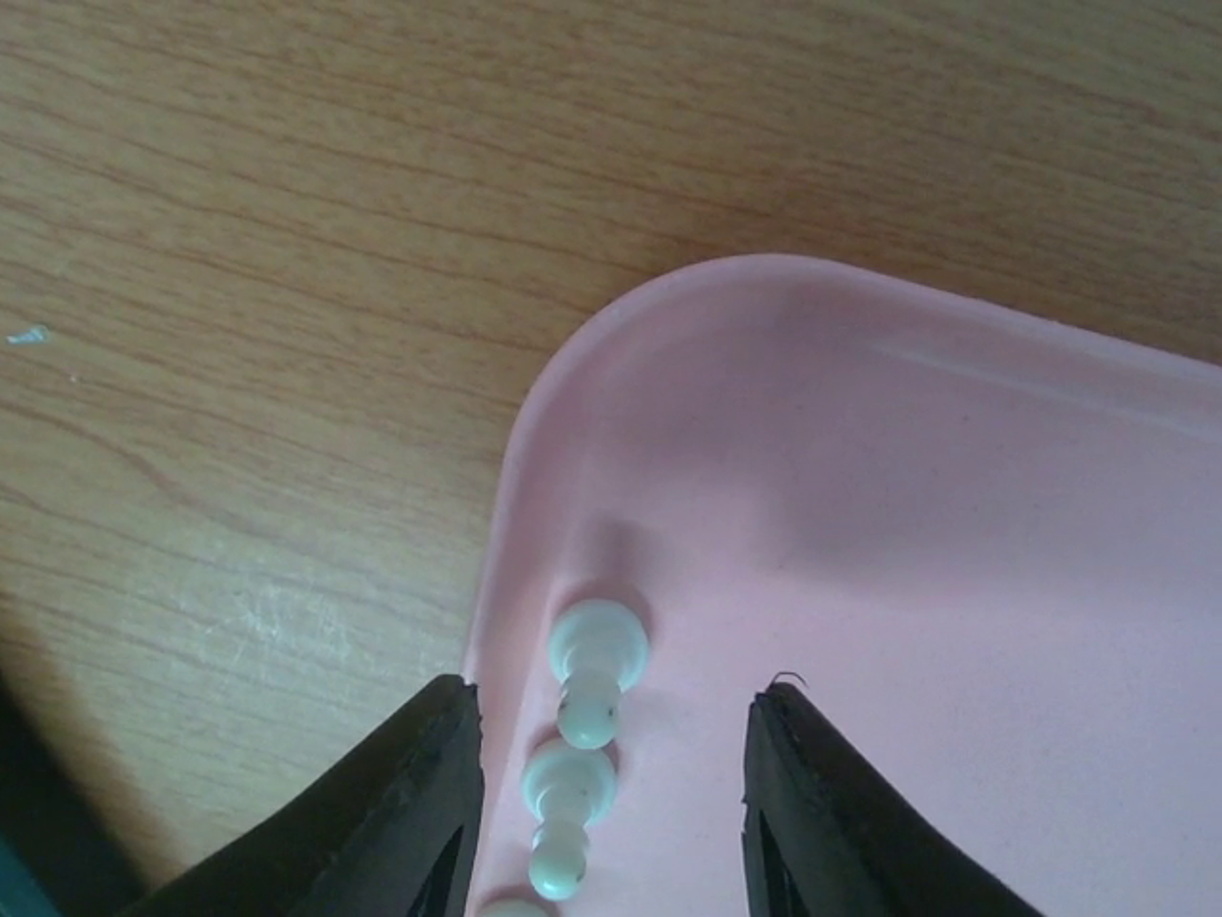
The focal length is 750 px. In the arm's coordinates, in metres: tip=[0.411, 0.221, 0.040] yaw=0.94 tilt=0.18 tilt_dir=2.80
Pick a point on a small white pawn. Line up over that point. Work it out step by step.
Small white pawn: at (600, 644)
Going straight down, the gripper lands at: (622, 695)
Error right in the image ≈ -0.003 m
Error up in the image ≈ 0.001 m
Image right, in the arm's axes = (cos(yaw), sin(yaw)) = (cos(0.94), sin(0.94)) = (0.590, 0.808)
Image up, in the arm's axes = (-sin(yaw), cos(yaw)) = (-0.808, 0.590)
Move = error right × image right + error up × image up = -0.003 × (0.590, 0.808) + 0.001 × (-0.808, 0.590) = (-0.003, -0.002) m
New position = tip + move = (0.411, 0.221) + (-0.003, -0.002) = (0.408, 0.219) m
Distance to move = √((-0.003)² + (-0.002)²) = 0.004 m
Lined up to begin with (within 0.02 m)? 0.004 < 0.02, so yes
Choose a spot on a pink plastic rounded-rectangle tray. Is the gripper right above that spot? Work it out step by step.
Pink plastic rounded-rectangle tray: at (923, 501)
Going straight down, the gripper lands at: (622, 695)
Error right in the image ≈ 0.044 m
Error up in the image ≈ 0.022 m
Image right, in the arm's axes = (cos(yaw), sin(yaw)) = (cos(0.94), sin(0.94)) = (0.590, 0.808)
Image up, in the arm's axes = (-sin(yaw), cos(yaw)) = (-0.808, 0.590)
Move = error right × image right + error up × image up = 0.044 × (0.590, 0.808) + 0.022 × (-0.808, 0.590) = (0.008, 0.049) m
New position = tip + move = (0.411, 0.221) + (0.008, 0.049) = (0.419, 0.270) m
Distance to move = √(0.008² + 0.049²) = 0.050 m
Lined up (within 0.02 m)? 0.050 ≥ 0.02, so no
